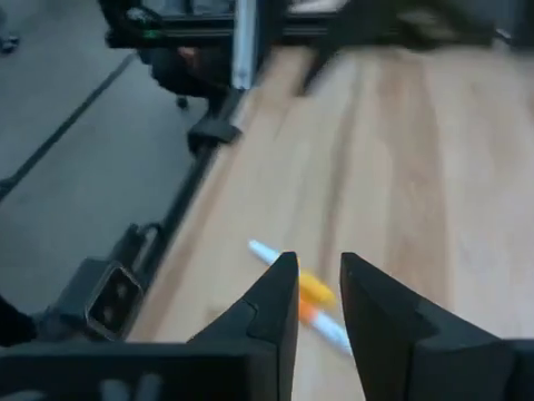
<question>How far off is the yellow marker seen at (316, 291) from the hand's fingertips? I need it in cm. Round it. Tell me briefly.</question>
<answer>About 17 cm.</answer>
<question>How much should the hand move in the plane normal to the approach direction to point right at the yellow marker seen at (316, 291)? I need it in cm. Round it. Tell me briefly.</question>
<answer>Shift 1 cm to the right and 10 cm down.</answer>
